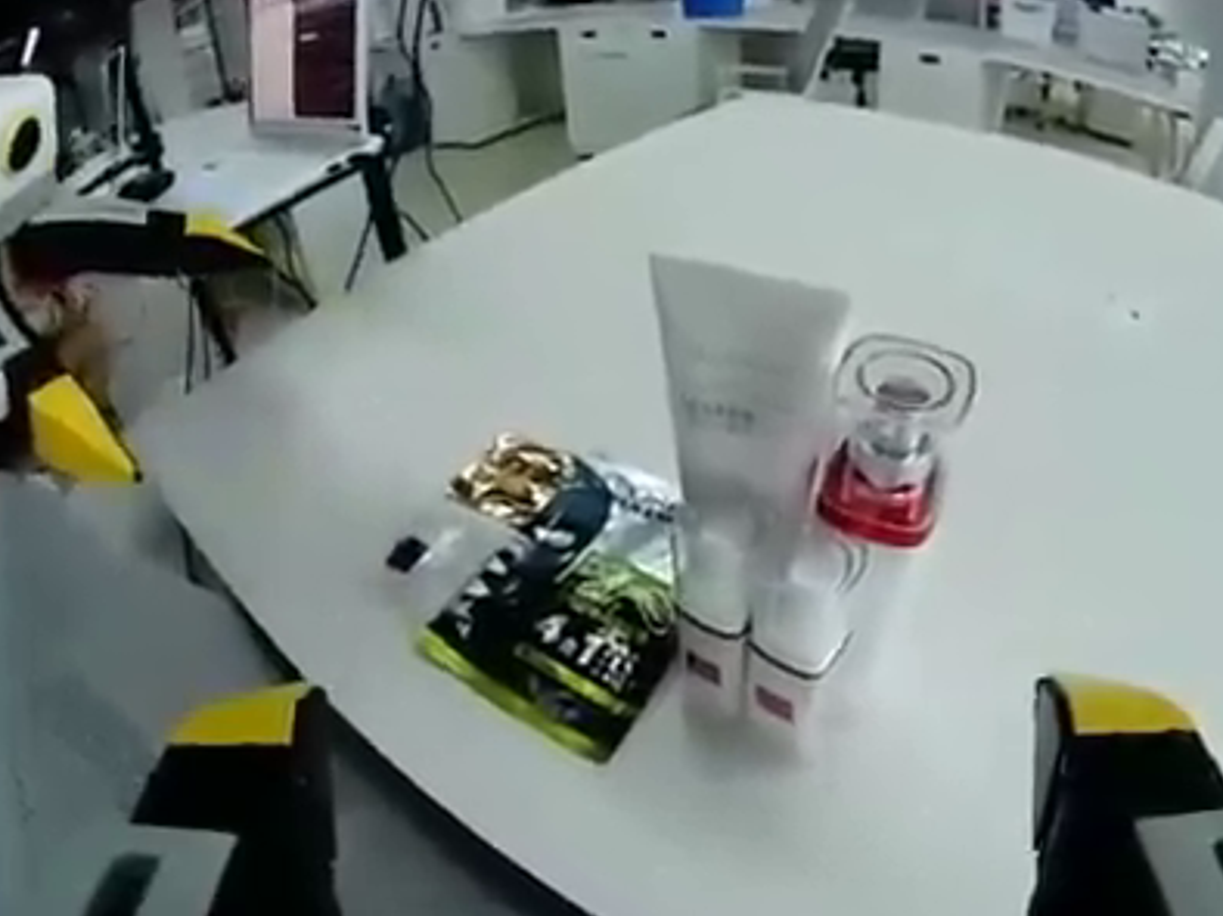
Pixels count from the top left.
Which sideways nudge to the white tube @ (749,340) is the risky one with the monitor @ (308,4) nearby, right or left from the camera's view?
Left.
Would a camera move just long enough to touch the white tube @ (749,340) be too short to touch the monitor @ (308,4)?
Yes.
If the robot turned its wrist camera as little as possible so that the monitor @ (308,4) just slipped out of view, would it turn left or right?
Right.
